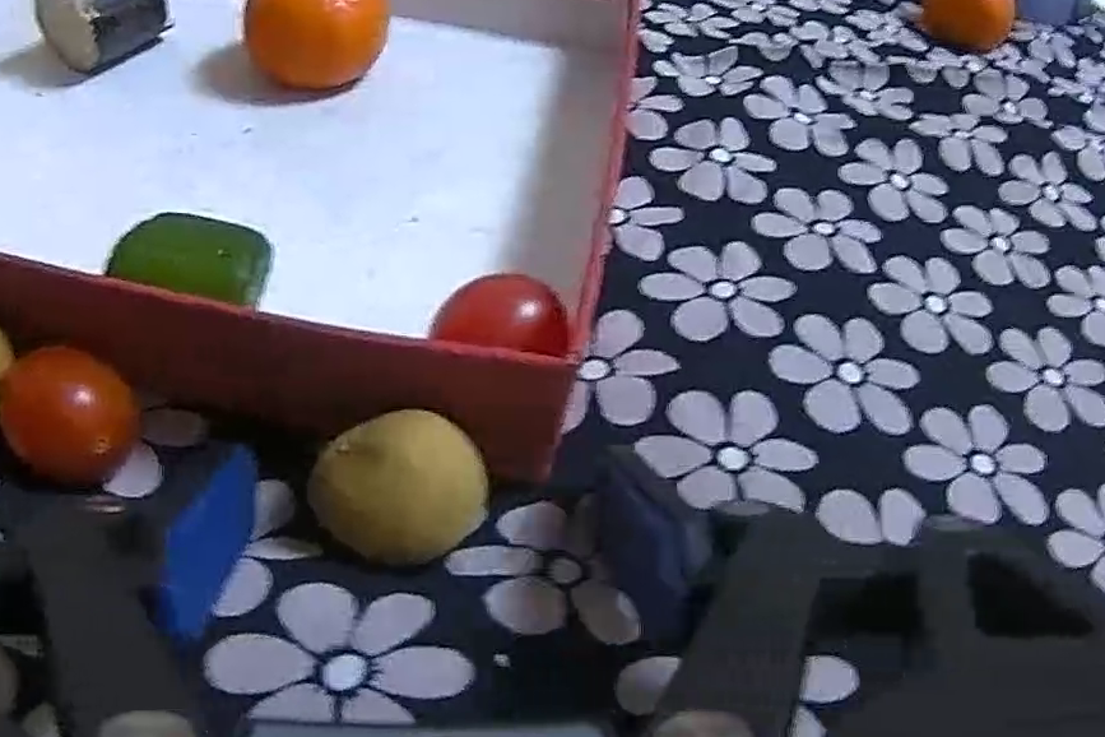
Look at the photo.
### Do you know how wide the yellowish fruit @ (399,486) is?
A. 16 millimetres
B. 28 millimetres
B. 28 millimetres

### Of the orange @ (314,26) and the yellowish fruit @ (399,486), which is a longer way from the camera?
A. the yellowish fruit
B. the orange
B. the orange

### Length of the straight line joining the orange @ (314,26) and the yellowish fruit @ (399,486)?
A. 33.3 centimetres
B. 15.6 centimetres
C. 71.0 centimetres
B. 15.6 centimetres

